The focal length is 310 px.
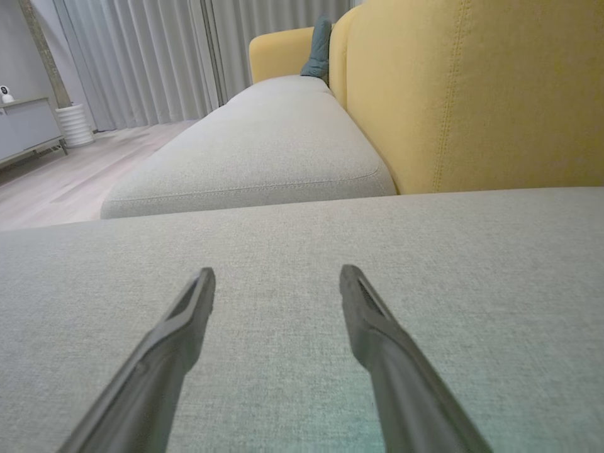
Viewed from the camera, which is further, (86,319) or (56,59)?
(56,59)

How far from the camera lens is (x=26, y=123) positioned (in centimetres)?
226.6

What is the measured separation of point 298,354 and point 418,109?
442mm

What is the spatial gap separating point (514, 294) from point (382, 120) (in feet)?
1.86

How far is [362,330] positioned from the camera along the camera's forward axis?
0.08m

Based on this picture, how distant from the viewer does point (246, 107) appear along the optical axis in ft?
3.91

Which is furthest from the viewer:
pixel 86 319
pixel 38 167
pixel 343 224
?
pixel 38 167

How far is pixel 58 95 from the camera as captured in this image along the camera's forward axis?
282.7 cm

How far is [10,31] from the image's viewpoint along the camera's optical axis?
2531mm

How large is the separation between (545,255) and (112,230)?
1.303 feet

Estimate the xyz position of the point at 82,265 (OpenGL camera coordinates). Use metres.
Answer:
(-0.195, -0.034, -0.254)

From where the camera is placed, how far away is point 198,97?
351.3 cm

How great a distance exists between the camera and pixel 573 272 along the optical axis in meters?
0.21

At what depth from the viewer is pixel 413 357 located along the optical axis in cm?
7.2

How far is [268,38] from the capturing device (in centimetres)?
253.6

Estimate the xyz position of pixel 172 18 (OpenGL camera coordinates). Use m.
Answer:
(-1.326, 2.134, -3.183)

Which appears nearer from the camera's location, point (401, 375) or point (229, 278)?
point (401, 375)

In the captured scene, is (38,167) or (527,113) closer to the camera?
(527,113)

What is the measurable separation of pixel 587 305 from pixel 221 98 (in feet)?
12.53

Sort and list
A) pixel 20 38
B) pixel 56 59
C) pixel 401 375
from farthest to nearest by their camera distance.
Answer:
pixel 56 59, pixel 20 38, pixel 401 375

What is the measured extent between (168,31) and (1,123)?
1912mm

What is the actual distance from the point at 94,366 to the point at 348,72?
134.9 cm

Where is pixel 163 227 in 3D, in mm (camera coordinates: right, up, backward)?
(-150, -1, -324)
